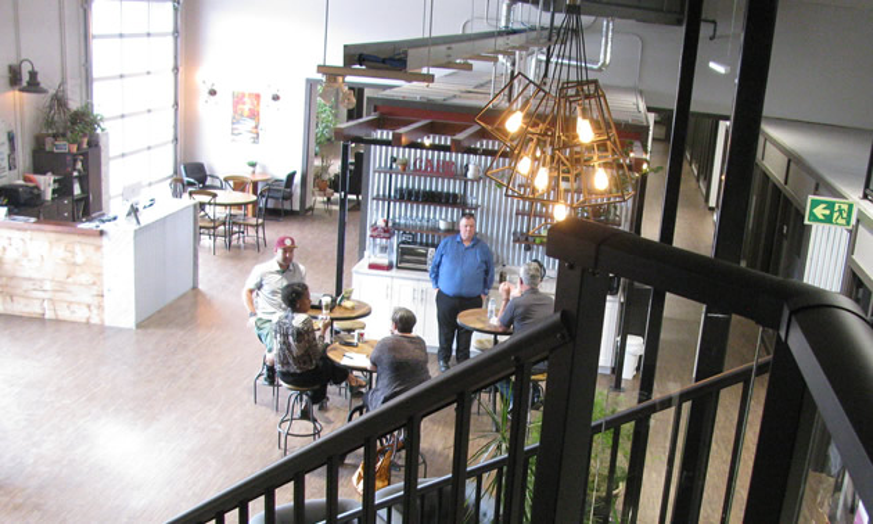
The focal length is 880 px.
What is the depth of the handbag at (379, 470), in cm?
538.7
